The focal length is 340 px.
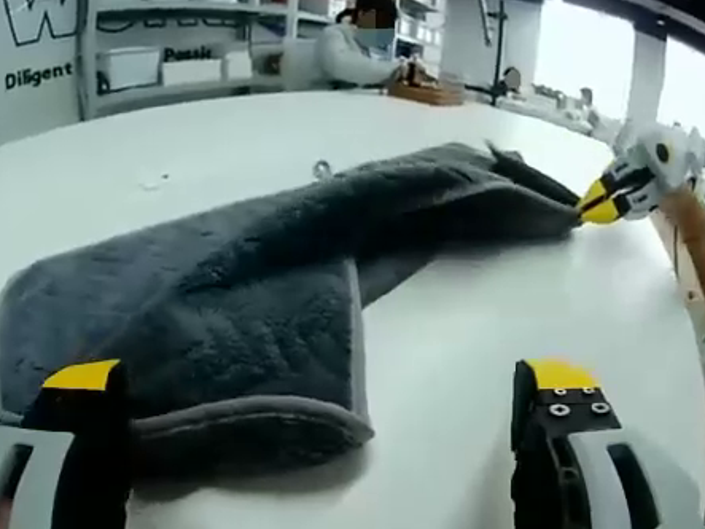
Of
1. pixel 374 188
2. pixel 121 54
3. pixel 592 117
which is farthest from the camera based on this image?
pixel 592 117

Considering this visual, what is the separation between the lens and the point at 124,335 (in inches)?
5.50

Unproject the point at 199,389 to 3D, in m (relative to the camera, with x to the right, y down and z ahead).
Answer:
(-0.067, 0.059, 0.134)

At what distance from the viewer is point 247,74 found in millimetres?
2262

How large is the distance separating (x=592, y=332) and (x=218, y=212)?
33.6cm

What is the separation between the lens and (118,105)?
67.59 inches

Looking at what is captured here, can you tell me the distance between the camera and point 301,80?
1.454m

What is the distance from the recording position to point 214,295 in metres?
0.174

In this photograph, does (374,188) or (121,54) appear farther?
(121,54)

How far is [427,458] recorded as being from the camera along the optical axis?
0.135m

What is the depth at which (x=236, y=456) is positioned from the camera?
0.115 meters

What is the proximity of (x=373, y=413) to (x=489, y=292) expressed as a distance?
0.139 metres

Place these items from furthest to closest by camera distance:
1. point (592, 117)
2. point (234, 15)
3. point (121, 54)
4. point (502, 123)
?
point (592, 117), point (234, 15), point (121, 54), point (502, 123)

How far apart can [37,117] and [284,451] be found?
261.7 centimetres

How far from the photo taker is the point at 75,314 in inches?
6.04

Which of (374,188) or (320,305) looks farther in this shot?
(374,188)

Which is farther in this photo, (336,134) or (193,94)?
(193,94)

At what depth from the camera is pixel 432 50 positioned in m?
4.126

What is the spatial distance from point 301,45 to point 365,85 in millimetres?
381

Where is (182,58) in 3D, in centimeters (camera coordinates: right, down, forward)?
(-134.0, -161.2, 206.3)

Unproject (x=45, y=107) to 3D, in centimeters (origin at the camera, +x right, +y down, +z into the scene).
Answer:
(-206.8, -98.2, 137.3)

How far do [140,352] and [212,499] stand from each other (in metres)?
0.076

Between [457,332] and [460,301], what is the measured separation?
3.2cm
